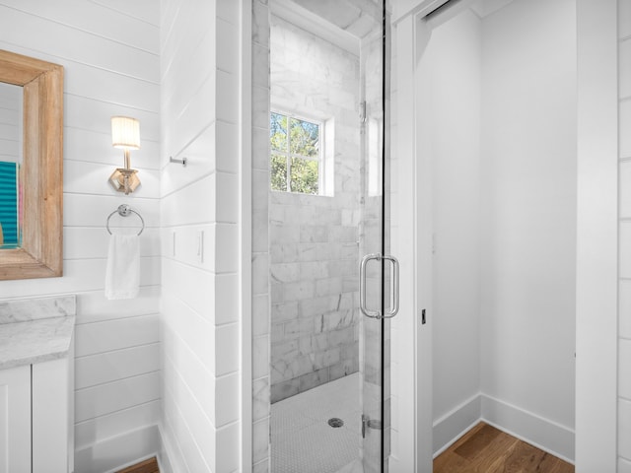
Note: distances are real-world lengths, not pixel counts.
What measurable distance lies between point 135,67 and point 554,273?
8.45 ft

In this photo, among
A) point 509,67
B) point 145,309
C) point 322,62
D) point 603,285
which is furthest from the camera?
point 322,62

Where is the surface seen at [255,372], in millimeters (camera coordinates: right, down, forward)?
(-185, 425, 960)

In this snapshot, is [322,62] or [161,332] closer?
[161,332]

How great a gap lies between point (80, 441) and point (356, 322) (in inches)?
70.5

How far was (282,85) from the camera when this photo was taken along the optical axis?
2250 millimetres

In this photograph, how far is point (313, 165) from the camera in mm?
2523

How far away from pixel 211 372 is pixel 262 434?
0.87ft

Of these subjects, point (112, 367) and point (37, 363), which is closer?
point (37, 363)

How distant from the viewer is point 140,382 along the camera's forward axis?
163 cm

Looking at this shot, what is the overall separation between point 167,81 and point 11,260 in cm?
107

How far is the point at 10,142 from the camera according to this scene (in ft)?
4.44

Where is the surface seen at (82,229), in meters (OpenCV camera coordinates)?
(-1.12, -0.04, 1.49)

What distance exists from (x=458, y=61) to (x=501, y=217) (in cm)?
102

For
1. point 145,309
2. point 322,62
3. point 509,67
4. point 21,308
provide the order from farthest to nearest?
point 322,62
point 509,67
point 145,309
point 21,308

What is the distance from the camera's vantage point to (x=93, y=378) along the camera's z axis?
1.51 meters

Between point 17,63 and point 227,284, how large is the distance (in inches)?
56.5

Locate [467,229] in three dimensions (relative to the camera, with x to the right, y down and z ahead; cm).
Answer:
(98, -5, 199)

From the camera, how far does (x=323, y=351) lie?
2.43 m

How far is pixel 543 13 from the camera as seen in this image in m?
1.83

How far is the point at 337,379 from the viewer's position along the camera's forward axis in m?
2.32

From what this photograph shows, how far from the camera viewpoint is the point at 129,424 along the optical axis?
1.60 meters

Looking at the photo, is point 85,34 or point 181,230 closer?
point 181,230
